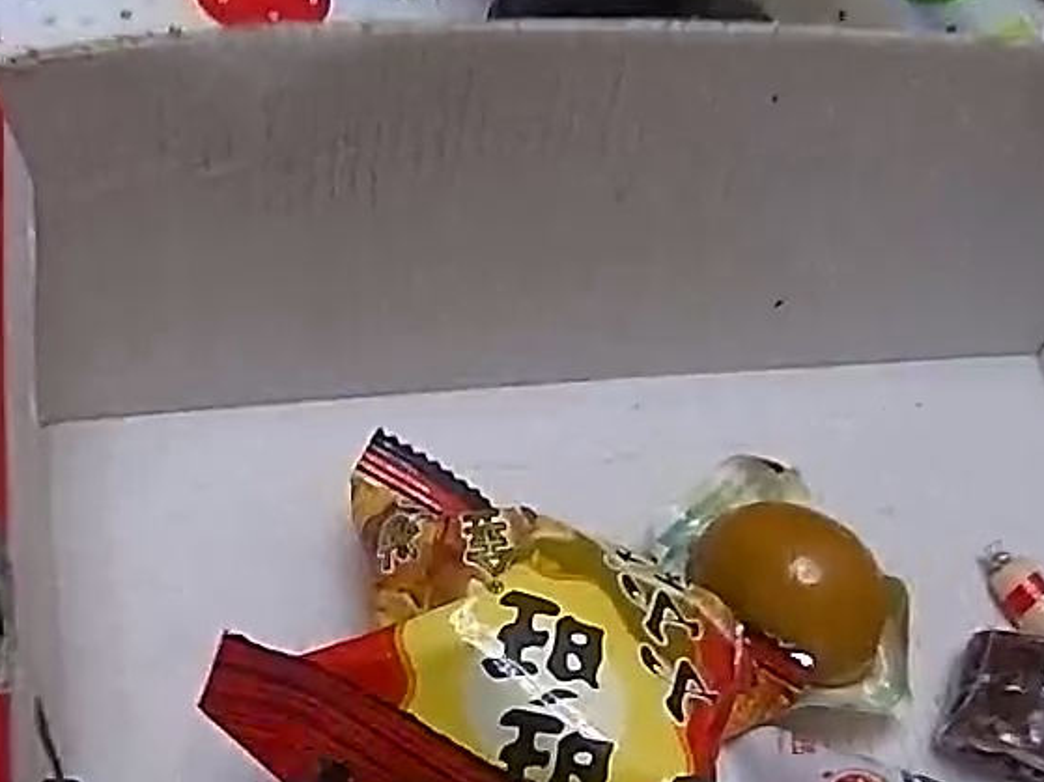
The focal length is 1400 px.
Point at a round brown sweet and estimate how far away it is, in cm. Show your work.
Pixel: (790, 573)
Edge pixels: (724, 515), (880, 647)
Apparent size = √((880 - 724)² + (647 - 515)²) = 204 px
Actual size ≈ 4.4 cm
Depth = focal length × actual size / apparent size = 1400 × 4.4 / 204 = 30.2 cm
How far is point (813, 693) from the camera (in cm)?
28.0
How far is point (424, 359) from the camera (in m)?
0.322
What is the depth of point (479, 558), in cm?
24.3
